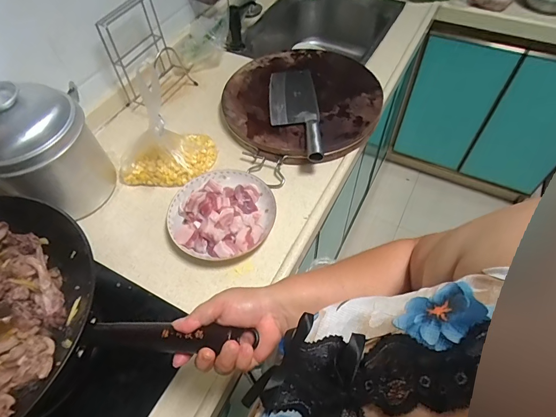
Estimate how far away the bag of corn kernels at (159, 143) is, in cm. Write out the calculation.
Edge pixels: (155, 68), (155, 186)
True span ≈ 23.6 cm
Apparent span = 186 - 68 = 118 px
Focal length ≈ 340 px
Distance = focal length × true span / apparent span = 340 × 23.6 / 118 = 68.0 cm
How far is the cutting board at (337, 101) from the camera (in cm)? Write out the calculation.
Edge pixels: (220, 106), (382, 106)
True span ≈ 39.5 cm
Apparent span = 382 - 220 = 162 px
Distance = focal length × true span / apparent span = 340 × 39.5 / 162 = 82.9 cm
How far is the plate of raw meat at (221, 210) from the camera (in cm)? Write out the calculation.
Edge pixels: (166, 215), (276, 215)
True span ≈ 20.8 cm
Apparent span = 276 - 166 = 110 px
Distance = focal length × true span / apparent span = 340 × 20.8 / 110 = 64.3 cm
